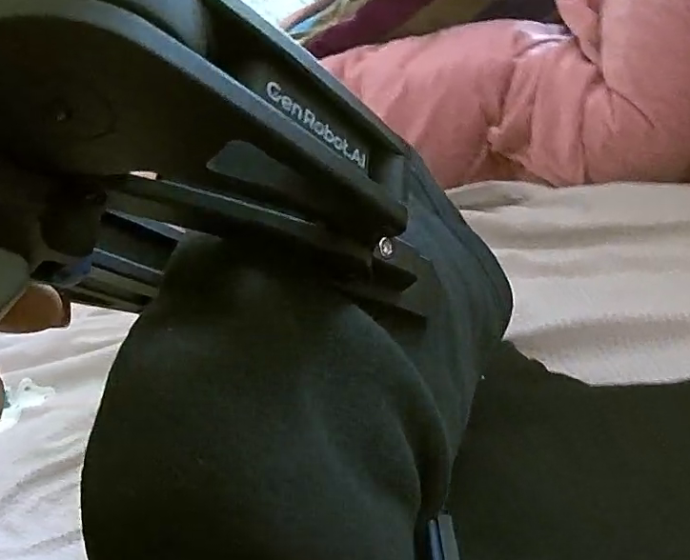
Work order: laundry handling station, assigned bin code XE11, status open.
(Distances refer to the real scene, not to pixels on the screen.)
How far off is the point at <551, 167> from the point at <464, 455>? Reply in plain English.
The point at <464, 455> and the point at <551, 167> sit about 33.1 cm from each other.

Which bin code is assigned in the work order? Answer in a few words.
Bin code XE11

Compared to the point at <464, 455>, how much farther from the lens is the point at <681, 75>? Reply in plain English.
The additional distance from the camera to the point at <681, 75>, beyond the point at <464, 455>, is 15.4 cm.

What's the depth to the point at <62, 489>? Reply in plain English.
The point at <62, 489> has a depth from the camera of 32.4 cm.

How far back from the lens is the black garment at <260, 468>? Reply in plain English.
Looking through the camera, the black garment at <260, 468> is about 8.0 cm away.

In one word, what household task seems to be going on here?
Folding

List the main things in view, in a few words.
Black gripper, black fabric, pink bedding, pale sheet, fingertip

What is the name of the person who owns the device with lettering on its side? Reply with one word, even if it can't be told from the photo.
Unknown

